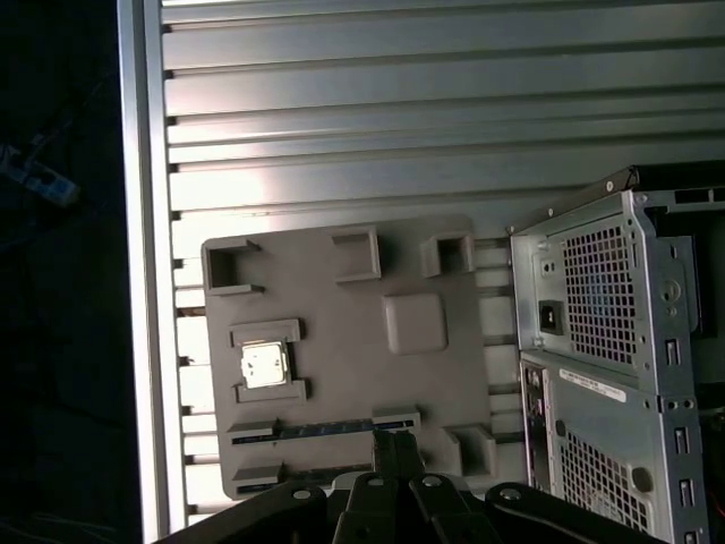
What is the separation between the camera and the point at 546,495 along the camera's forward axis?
10.4cm

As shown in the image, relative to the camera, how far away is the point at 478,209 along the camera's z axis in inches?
14.59

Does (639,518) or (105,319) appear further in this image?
(105,319)

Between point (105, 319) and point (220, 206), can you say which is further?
point (105, 319)

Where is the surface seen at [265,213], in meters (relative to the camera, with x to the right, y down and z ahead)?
(-0.080, -0.053, 0.369)

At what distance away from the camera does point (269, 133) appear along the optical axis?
372mm

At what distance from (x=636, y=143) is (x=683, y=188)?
20.7 centimetres

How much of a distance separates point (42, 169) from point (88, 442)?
2.374ft

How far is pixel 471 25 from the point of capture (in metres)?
0.377

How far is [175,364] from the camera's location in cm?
36.3

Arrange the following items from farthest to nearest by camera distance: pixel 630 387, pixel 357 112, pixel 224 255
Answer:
pixel 357 112 → pixel 224 255 → pixel 630 387

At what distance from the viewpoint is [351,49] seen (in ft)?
1.230

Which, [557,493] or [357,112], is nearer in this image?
[557,493]

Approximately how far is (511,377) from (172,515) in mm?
297

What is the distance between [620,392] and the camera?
8.64 inches

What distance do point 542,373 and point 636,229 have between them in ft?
0.468

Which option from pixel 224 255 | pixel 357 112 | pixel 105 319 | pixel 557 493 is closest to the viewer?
pixel 557 493

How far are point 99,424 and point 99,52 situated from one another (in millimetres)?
990

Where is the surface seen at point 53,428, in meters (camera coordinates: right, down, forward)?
(-0.792, 0.387, 1.136)

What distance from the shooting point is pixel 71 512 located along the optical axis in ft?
3.744

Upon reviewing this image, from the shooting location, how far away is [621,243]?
0.234 meters

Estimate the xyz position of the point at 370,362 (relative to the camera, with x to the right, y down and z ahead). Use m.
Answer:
(0.007, 0.067, 0.358)

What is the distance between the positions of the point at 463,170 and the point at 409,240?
0.249ft
